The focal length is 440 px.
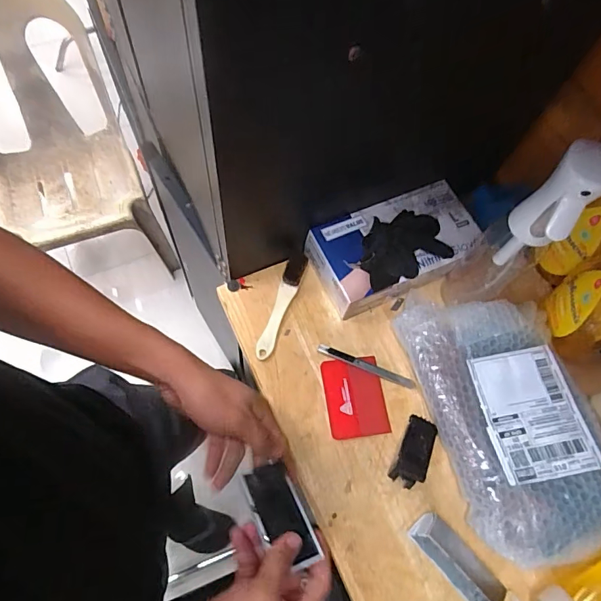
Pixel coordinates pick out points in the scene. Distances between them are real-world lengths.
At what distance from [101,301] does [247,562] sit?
27.6 cm

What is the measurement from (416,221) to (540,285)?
0.674ft

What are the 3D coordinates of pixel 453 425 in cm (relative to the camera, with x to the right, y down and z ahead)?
(17.7, 14.6, 52.1)

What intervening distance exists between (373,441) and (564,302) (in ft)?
1.00

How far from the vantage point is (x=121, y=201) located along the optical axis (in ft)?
3.98

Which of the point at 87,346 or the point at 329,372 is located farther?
the point at 329,372

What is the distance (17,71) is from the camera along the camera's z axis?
4.013 ft

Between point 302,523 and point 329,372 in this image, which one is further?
point 329,372

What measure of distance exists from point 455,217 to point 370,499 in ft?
1.28

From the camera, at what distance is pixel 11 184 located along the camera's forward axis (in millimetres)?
1238

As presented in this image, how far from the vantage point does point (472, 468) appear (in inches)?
19.83

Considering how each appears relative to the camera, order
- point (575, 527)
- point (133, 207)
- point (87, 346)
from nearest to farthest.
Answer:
point (87, 346)
point (575, 527)
point (133, 207)

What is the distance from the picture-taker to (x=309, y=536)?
407mm

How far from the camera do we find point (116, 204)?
121.5cm

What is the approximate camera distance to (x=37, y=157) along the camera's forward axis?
1281 millimetres

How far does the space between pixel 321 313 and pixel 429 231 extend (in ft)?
0.61

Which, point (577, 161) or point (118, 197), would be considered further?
point (118, 197)

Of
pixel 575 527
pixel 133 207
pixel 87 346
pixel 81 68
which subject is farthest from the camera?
pixel 81 68

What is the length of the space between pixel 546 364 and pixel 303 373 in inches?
11.79

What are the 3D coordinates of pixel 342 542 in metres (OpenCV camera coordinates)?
(0.047, 0.277, 0.503)

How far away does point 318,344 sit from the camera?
599 mm

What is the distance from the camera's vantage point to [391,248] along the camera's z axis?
1.949ft

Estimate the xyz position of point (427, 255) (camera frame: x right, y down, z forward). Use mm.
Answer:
(169, -60, 602)
